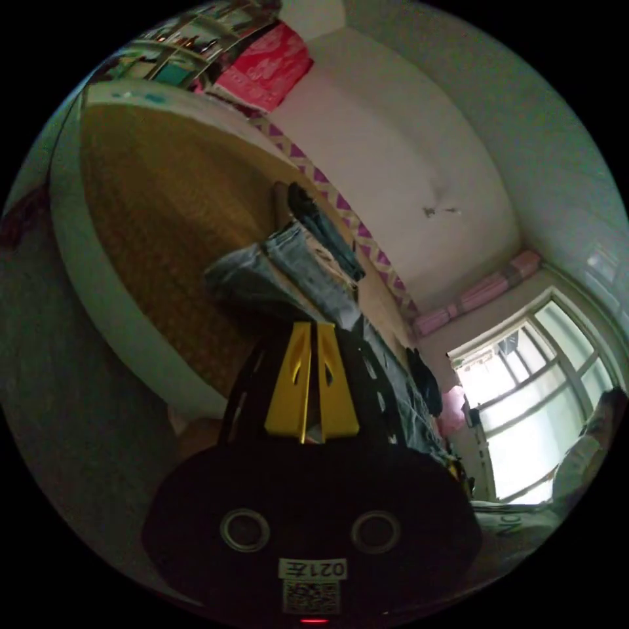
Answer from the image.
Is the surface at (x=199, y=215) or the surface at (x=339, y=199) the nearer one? surface at (x=199, y=215)
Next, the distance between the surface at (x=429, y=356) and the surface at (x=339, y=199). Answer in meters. 2.27
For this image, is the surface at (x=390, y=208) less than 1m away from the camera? no
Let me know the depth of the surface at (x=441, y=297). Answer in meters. 2.38
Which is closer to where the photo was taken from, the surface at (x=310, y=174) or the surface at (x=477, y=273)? surface at (x=310, y=174)
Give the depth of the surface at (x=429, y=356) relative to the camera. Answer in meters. 2.16
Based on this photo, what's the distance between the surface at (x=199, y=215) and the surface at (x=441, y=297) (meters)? 2.94
